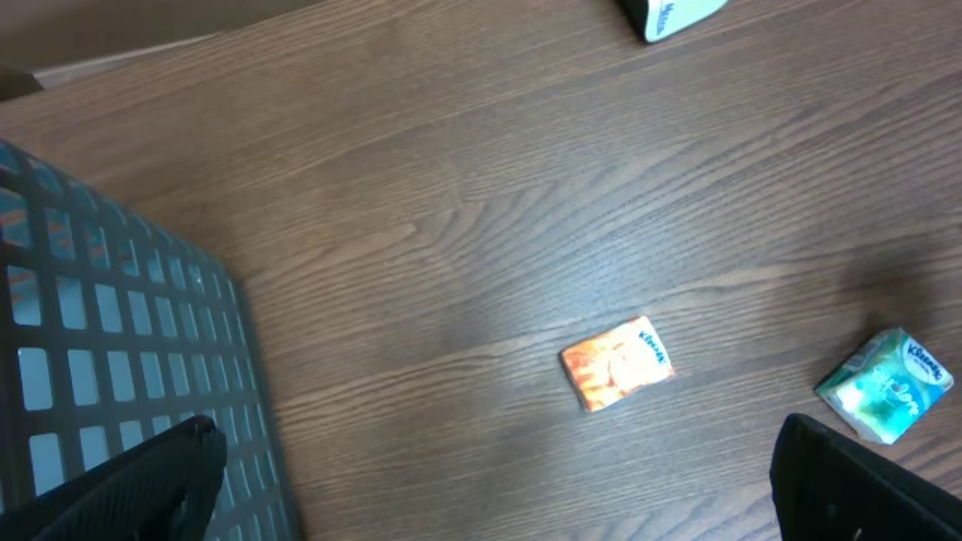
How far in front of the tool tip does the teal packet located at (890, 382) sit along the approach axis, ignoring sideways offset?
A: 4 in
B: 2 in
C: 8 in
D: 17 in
C
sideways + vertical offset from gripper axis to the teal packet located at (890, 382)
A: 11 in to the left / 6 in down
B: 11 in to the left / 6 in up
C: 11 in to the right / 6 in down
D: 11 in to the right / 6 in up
C
